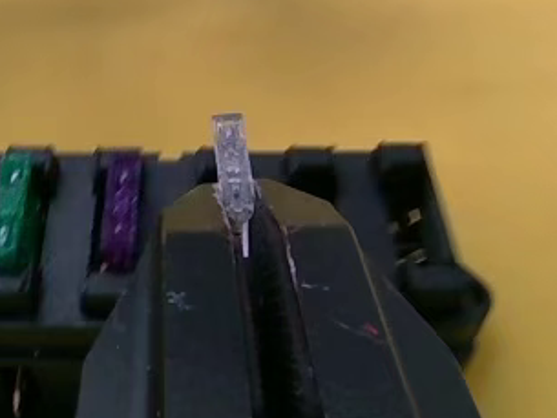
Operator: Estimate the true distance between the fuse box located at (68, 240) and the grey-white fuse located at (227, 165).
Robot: approx 3 centimeters
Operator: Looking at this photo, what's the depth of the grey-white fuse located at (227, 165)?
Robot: Close to 11 centimeters.
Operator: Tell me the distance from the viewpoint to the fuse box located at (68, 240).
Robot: 11 centimeters.
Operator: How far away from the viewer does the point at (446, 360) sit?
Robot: Somewhere near 7 centimeters.
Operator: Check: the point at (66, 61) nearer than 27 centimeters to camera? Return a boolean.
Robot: true
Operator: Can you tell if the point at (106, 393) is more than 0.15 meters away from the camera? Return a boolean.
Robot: false
